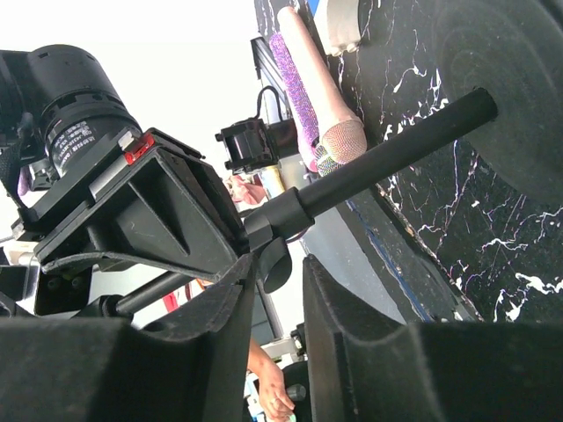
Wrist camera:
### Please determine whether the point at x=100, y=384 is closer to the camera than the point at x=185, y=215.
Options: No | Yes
Yes

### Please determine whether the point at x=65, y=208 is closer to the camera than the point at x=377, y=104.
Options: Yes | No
Yes

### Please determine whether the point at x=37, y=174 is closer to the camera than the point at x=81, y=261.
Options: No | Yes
No

